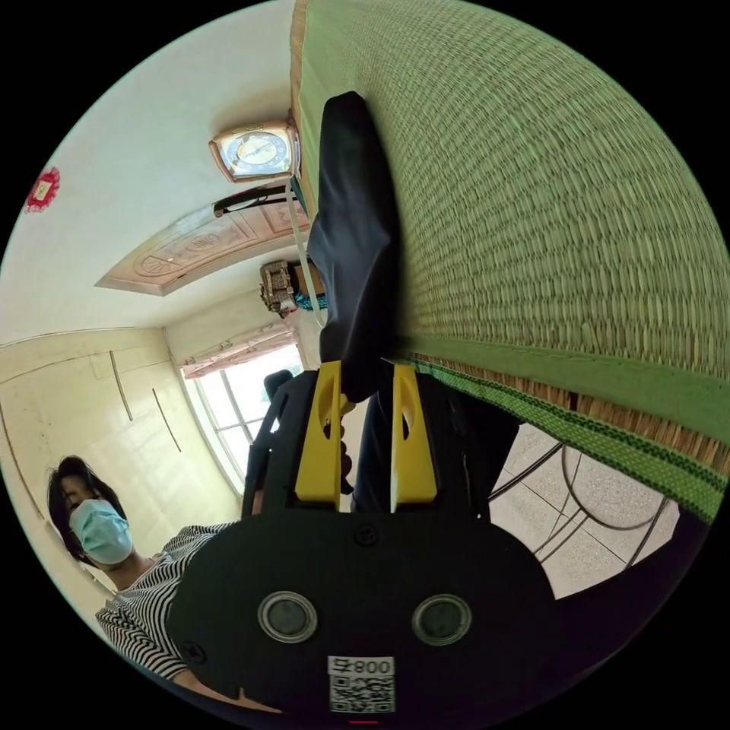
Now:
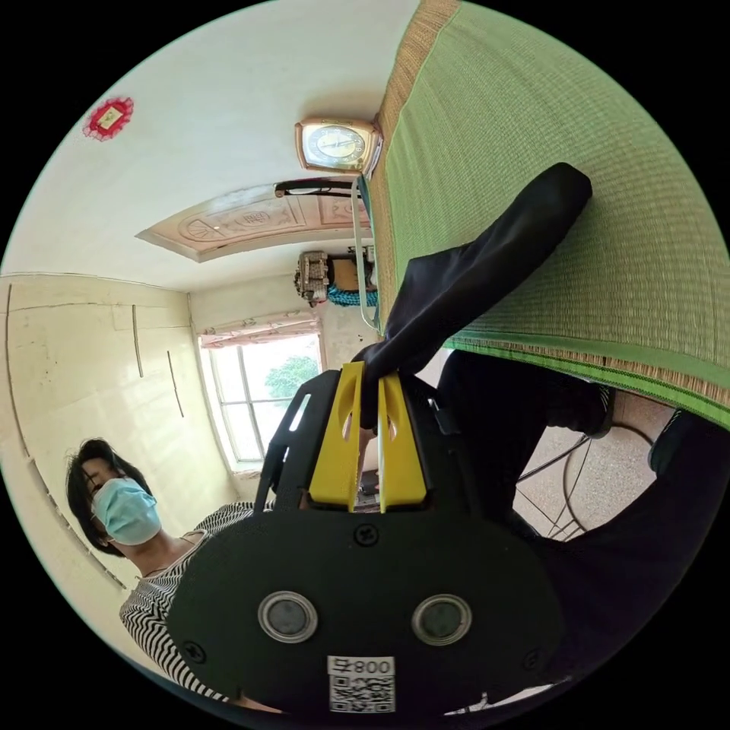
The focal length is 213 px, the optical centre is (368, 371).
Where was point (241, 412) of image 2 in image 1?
[237, 435]
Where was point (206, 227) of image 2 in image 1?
[160, 261]
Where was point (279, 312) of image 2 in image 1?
[253, 329]
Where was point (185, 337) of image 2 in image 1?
[167, 371]
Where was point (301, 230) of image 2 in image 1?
[255, 244]
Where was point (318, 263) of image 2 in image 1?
[279, 273]
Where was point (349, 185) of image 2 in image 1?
[283, 188]
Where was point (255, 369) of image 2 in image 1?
[242, 390]
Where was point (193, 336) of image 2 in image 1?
[175, 369]
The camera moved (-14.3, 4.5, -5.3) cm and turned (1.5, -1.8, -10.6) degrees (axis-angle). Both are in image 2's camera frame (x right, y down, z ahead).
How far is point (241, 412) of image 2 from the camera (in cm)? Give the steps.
Match in image 1: (237, 435)
Lens distortion: too large to triangulate
Estimated depth ≈ 369.4 cm
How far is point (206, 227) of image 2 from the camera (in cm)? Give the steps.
Match in image 1: (160, 261)
Lens distortion: too large to triangulate
Estimated depth ≈ 137.7 cm
